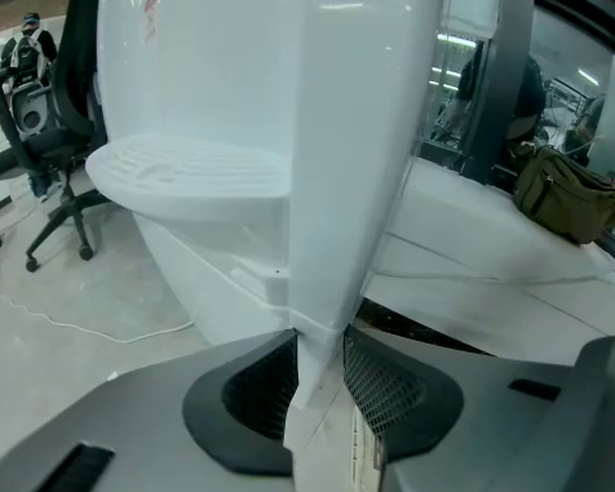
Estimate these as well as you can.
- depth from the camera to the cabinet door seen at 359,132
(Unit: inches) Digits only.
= 1.6
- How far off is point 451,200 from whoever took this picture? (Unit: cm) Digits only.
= 27.2
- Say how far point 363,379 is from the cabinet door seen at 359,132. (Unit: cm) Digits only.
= 10.9
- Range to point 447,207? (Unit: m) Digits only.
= 0.271
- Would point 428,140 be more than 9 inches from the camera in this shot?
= yep
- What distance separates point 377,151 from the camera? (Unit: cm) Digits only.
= 4.5
